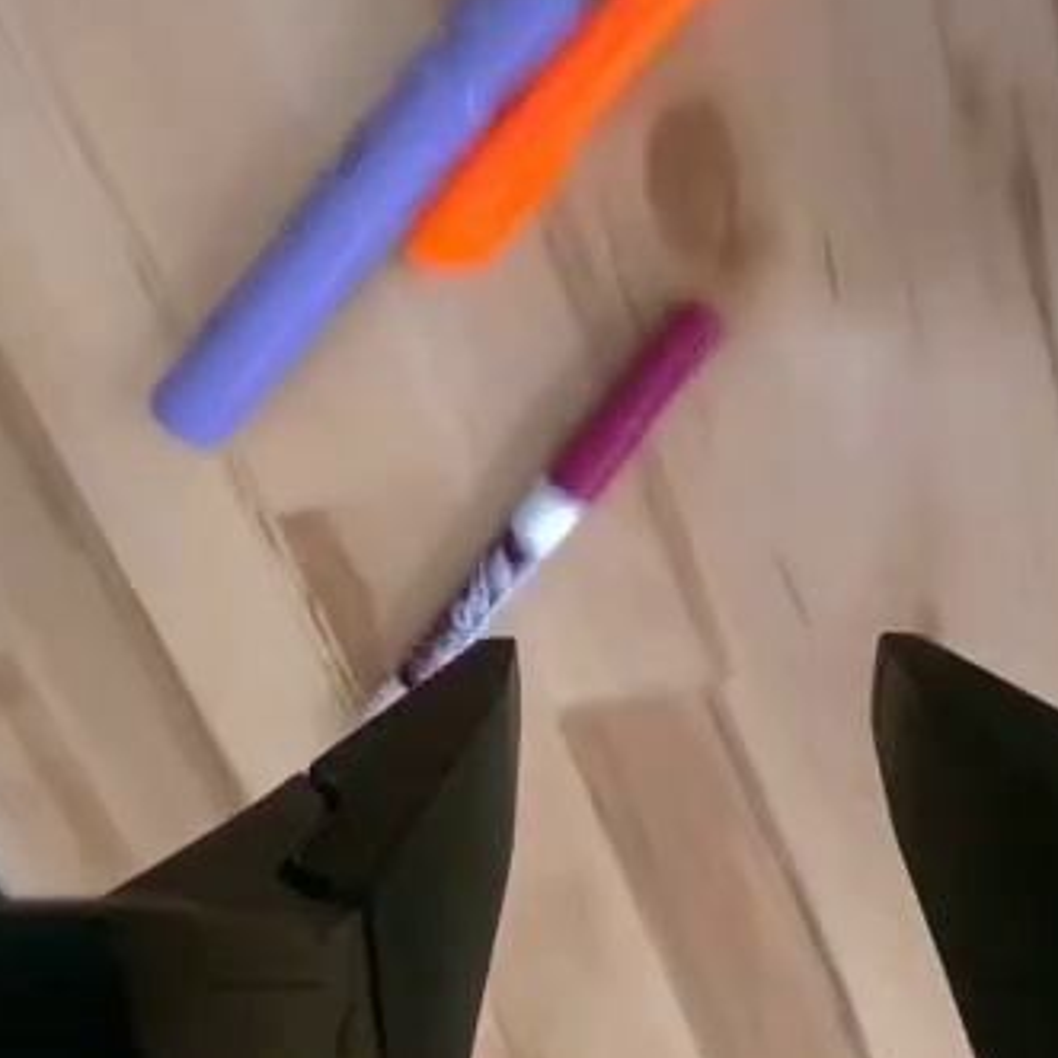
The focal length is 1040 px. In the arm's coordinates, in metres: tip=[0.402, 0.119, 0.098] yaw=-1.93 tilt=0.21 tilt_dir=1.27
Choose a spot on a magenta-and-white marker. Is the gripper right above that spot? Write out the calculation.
Magenta-and-white marker: at (608, 436)
Going straight down, the gripper lands at: (776, 406)
Offset right in the image: about -0.032 m
Offset up in the image: about -0.005 m
Image right, in the arm's axes = (cos(yaw), sin(yaw)) = (cos(-1.93), sin(-1.93)) = (-0.352, -0.936)
Image up, in the arm's axes = (-sin(yaw), cos(yaw)) = (0.936, -0.352)
Move = offset right * image right + offset up * image up = -0.032 * (-0.352, -0.936) + (-0.005) * (0.936, -0.352) = (0.007, 0.032) m
New position = tip + move = (0.402, 0.119) + (0.007, 0.032) = (0.409, 0.151) m
Distance to move = sqrt(0.007^2 + 0.032^2) = 0.033 m
Lined up (within 0.02 m)? 0.033 >= 0.02, so no
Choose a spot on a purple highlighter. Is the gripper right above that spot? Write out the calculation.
Purple highlighter: at (509, 23)
Going straight down, the gripper lands at: (776, 406)
Offset right in the image: about -0.047 m
Offset up in the image: about 0.068 m
Image right, in the arm's axes = (cos(yaw), sin(yaw)) = (cos(-1.93), sin(-1.93)) = (-0.352, -0.936)
Image up, in the arm's axes = (-sin(yaw), cos(yaw)) = (0.936, -0.352)
Move = offset right * image right + offset up * image up = -0.047 * (-0.352, -0.936) + 0.068 * (0.936, -0.352) = (0.080, 0.020) m
New position = tip + move = (0.402, 0.119) + (0.080, 0.020) = (0.482, 0.139) m
Distance to move = sqrt(0.080^2 + 0.020^2) = 0.082 m
Lined up (within 0.02 m)? 0.082 >= 0.02, so no
